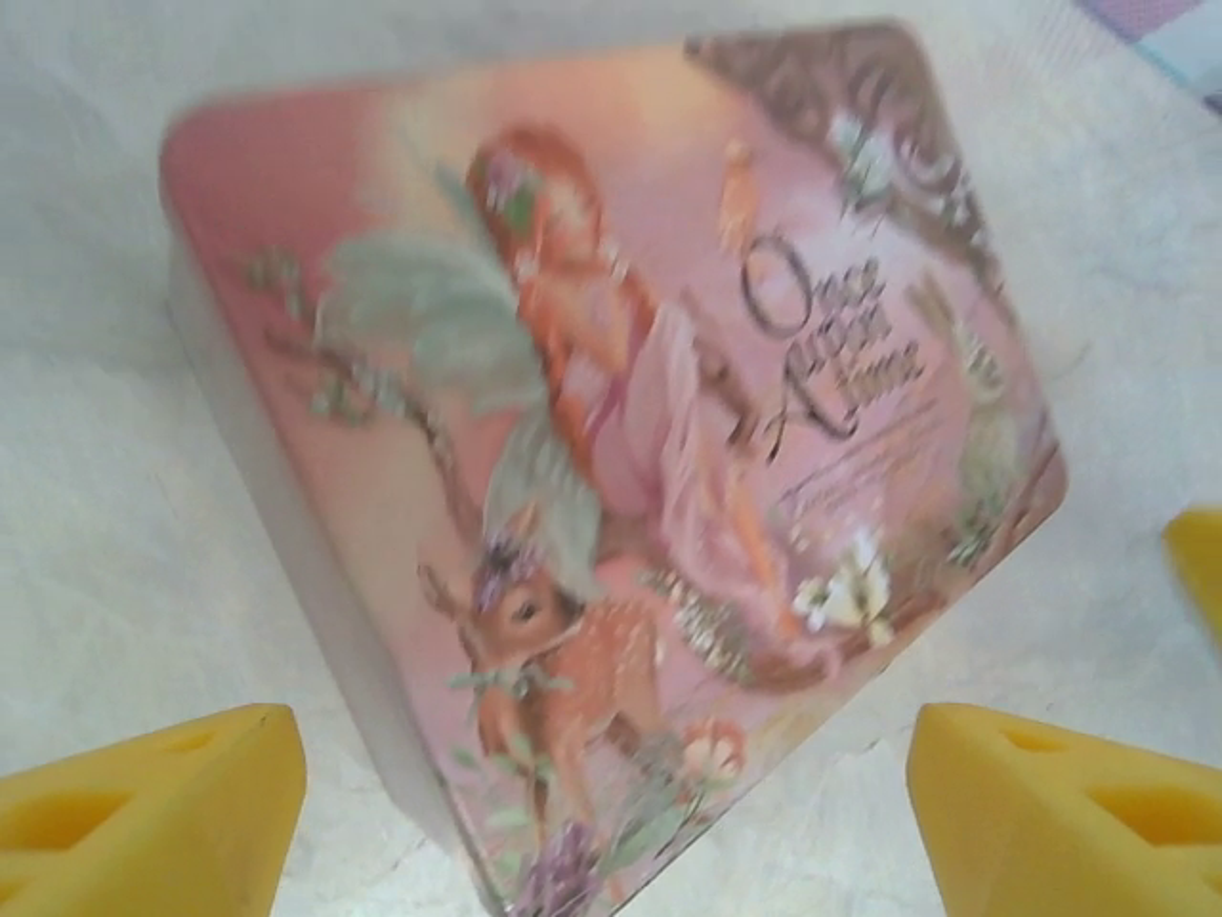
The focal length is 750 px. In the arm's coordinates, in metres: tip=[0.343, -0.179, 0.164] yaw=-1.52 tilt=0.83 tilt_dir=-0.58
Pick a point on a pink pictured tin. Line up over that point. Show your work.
Pink pictured tin: at (613, 367)
Spot straight below the gripper: (437, 696)
Offset right in the image ≈ 0.039 m
Offset up in the image ≈ 0.069 m
Image right, in the arm's axes = (cos(yaw), sin(yaw)) = (cos(-1.52), sin(-1.52)) = (0.051, -0.999)
Image up, in the arm's axes = (-sin(yaw), cos(yaw)) = (0.999, 0.051)
Move = offset right × image right + offset up × image up = 0.039 × (0.051, -0.999) + 0.069 × (0.999, 0.051) = (0.071, -0.035) m
Target = tip + move = (0.343, -0.179) + (0.071, -0.035) = (0.414, -0.214) m
Distance to move = √(0.071² + (-0.035)²) = 0.079 m
Lined up already (within 0.02 m)? 0.079 ≥ 0.02, so no
